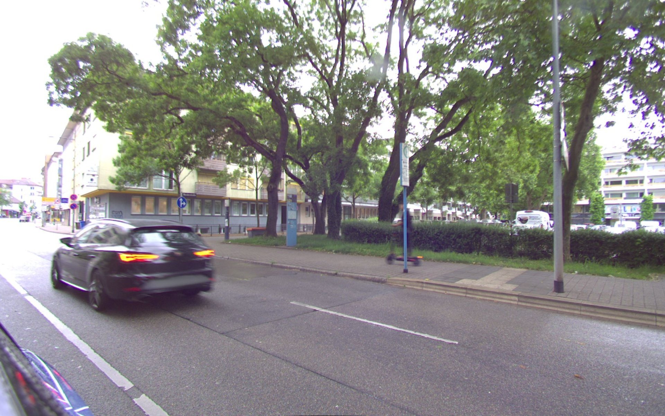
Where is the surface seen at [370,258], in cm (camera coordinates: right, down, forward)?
(155, 181, 1249)

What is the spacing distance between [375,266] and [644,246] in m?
7.98

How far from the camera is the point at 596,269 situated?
29.4 ft

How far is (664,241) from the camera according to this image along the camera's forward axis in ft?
32.8

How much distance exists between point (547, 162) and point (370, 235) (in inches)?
2075

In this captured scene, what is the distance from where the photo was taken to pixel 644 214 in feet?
225

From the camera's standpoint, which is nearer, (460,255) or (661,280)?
(661,280)

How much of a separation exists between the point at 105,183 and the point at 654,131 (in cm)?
3654

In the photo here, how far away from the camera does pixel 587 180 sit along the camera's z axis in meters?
48.9

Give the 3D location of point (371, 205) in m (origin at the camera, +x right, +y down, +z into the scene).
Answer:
(8.03, -0.17, 63.32)

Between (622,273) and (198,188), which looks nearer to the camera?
(622,273)

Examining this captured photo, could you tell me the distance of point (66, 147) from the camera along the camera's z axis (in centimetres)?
6313

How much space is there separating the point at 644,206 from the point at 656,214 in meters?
2.30

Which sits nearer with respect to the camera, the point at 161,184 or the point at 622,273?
the point at 622,273

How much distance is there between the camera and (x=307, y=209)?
5879 cm

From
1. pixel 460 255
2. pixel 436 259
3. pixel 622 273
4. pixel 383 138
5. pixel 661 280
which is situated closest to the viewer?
pixel 661 280

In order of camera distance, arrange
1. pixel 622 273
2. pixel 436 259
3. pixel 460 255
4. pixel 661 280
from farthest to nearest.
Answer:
pixel 460 255 > pixel 436 259 > pixel 622 273 > pixel 661 280

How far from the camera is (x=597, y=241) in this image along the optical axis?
36.5ft

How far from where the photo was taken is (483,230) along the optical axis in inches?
529

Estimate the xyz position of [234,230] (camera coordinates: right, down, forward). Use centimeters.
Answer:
(-1145, 276, 4254)

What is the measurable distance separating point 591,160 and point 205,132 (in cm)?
5028

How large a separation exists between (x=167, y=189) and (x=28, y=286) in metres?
30.1

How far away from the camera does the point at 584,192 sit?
50.8 m
